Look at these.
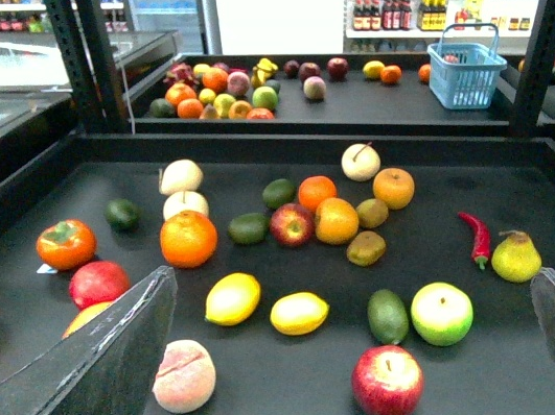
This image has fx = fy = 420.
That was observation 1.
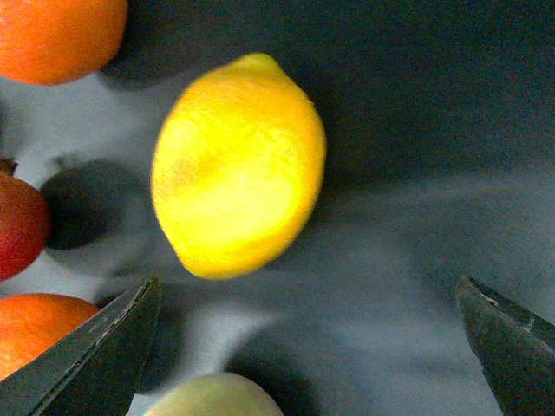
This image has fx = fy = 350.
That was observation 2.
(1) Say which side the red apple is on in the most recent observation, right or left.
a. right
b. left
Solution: b
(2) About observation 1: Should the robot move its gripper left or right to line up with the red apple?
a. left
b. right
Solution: b
